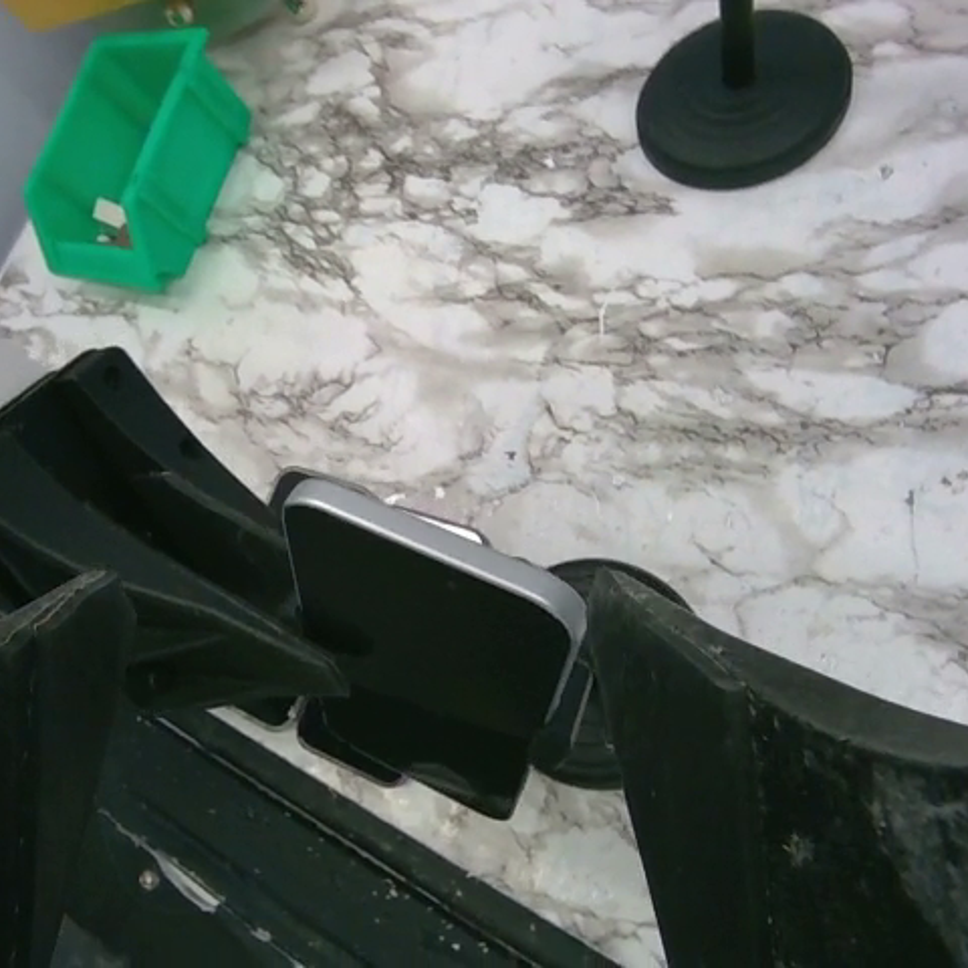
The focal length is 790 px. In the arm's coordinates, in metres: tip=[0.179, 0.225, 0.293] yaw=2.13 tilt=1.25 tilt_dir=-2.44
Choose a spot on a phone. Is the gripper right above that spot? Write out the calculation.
Phone: pixel (440, 624)
Going straight down, the gripper lands at: (442, 632)
Gap right in the image ≈ 0.000 m
Gap up in the image ≈ 0.001 m
Image right, in the arm's axes = (cos(yaw), sin(yaw)) = (cos(2.13), sin(2.13)) = (-0.531, 0.848)
Image up, in the arm's axes = (-sin(yaw), cos(yaw)) = (-0.848, -0.531)
Move = gap right × image right + gap up × image up = 0.000 × (-0.531, 0.848) + 0.001 × (-0.848, -0.531) = (-0.001, -0.001) m
Target = tip + move = (0.179, 0.225) + (-0.001, -0.001) = (0.178, 0.224) m
Length of the move = √((-0.001)² + (-0.001)²) = 0.001 m
Lined up (within 0.02 m)? 0.001 < 0.02, so yes
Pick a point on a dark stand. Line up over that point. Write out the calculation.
Dark stand: pixel (749, 95)
Going straight down, the gripper lands at: (442, 632)
Gap right in the image ≈ 0.117 m
Gap up in the image ≈ 0.317 m
Image right, in the arm's axes = (cos(yaw), sin(yaw)) = (cos(2.13), sin(2.13)) = (-0.531, 0.848)
Image up, in the arm's axes = (-sin(yaw), cos(yaw)) = (-0.848, -0.531)
Move = gap right × image right + gap up × image up = 0.117 × (-0.531, 0.848) + 0.317 × (-0.848, -0.531) = (-0.331, -0.069) m
Target = tip + move = (0.179, 0.225) + (-0.331, -0.069) = (-0.152, 0.156) m
Length of the move = √((-0.331)² + (-0.069)²) = 0.338 m
Already lined up (within 0.02 m)? 0.338 ≥ 0.02, so no
